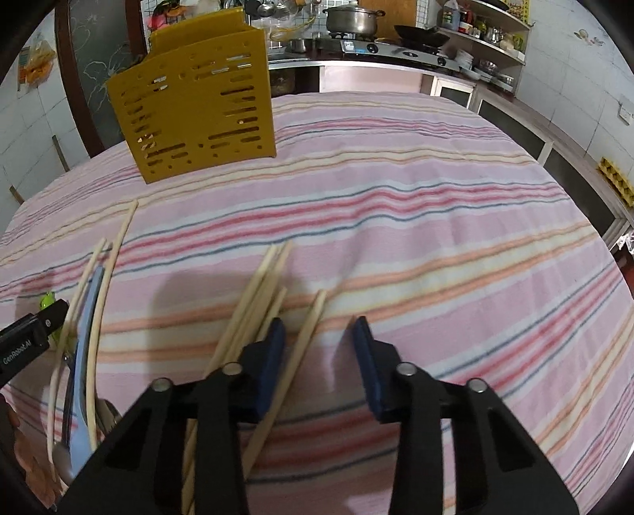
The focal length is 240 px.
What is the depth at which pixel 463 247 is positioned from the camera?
0.493 feet

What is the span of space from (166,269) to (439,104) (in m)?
0.47

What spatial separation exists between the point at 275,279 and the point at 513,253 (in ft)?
0.58

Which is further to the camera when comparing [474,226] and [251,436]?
[474,226]

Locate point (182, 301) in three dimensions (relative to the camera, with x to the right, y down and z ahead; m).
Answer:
(-0.081, 0.025, 0.128)

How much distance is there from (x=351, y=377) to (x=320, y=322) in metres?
0.03

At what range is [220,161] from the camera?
217mm

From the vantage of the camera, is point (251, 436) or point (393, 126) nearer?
point (251, 436)

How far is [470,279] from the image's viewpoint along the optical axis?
136 mm

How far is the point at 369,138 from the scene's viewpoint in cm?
23.8

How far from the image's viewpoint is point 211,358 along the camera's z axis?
11.0cm

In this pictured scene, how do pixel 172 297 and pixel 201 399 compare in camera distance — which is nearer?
pixel 201 399

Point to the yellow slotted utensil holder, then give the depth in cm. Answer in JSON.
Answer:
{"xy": [193, 115], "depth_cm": 17.1}

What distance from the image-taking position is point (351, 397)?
10.0 cm

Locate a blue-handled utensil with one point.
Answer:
[84,317]

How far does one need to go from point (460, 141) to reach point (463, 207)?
0.15 meters

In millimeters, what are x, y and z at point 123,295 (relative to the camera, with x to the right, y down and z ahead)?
(-135, 25, 128)

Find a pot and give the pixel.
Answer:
(352, 19)

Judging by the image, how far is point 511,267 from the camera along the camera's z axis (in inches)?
5.46

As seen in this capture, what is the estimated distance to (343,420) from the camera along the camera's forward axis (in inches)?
3.70
